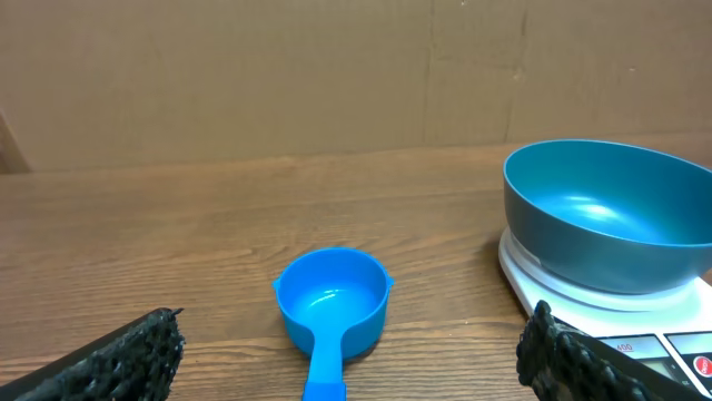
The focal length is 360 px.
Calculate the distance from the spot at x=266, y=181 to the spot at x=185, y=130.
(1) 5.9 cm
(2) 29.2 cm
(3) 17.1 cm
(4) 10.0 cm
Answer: (3) 17.1 cm
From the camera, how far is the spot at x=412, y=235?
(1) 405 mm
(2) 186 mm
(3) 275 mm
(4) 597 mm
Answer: (1) 405 mm
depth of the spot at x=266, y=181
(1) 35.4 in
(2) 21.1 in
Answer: (2) 21.1 in
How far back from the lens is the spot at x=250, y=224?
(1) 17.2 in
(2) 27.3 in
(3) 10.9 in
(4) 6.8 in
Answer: (1) 17.2 in
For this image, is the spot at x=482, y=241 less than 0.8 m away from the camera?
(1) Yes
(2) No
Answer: (1) Yes
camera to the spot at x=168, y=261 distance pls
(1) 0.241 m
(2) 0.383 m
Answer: (2) 0.383 m
